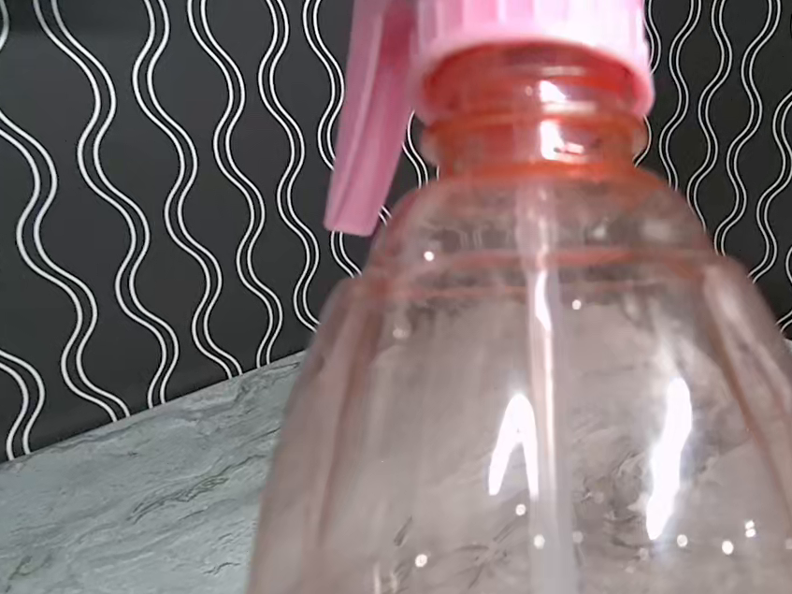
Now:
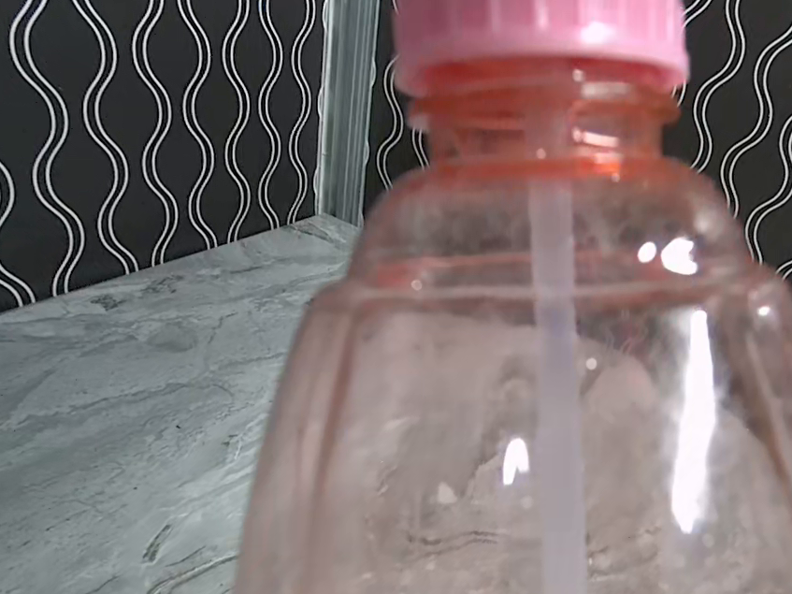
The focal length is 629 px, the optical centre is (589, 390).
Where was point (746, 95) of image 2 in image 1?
out of view
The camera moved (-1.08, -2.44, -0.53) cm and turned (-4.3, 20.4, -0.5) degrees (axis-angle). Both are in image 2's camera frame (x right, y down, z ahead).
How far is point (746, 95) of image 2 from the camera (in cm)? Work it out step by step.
Match in image 1: out of view, so can't triangulate
Depth ~ 55.0 cm
